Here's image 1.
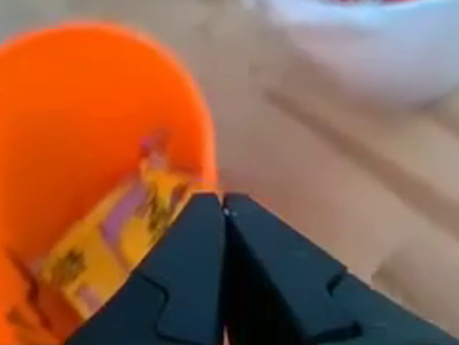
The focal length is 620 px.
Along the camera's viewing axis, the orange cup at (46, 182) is 33.9 centimeters out.
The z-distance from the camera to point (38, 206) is 34.2 centimeters.
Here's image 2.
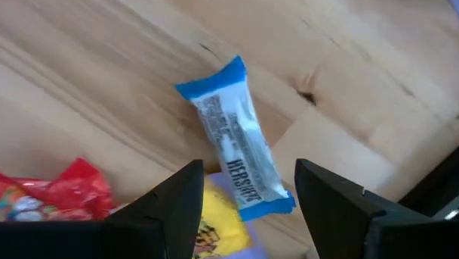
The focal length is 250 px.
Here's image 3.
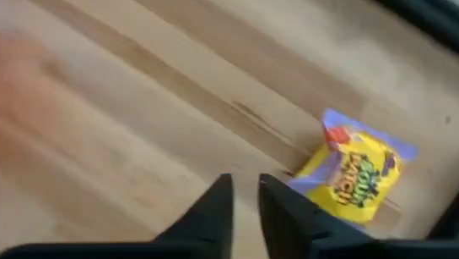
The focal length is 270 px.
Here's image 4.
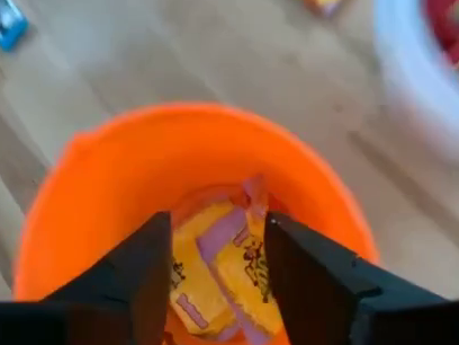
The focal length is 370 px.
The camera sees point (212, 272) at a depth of 23.3 centimeters.
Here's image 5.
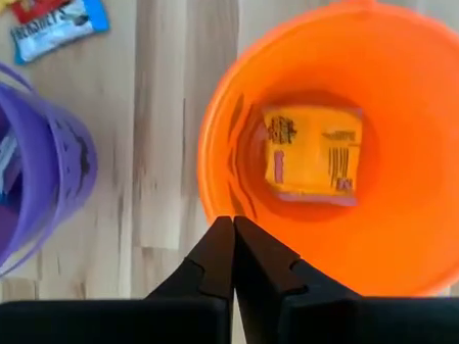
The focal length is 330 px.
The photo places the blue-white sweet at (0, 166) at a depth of 26.5 centimeters.
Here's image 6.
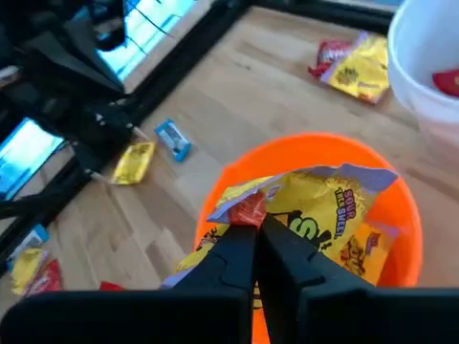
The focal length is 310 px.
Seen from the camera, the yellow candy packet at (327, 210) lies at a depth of 11.2 centimeters.
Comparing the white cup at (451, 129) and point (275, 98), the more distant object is point (275, 98).
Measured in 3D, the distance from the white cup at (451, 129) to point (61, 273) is 52.3 centimeters.
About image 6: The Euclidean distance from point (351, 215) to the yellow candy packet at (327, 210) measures 1.0 centimeters.
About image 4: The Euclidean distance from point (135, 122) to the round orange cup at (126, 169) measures 3.6 centimeters.
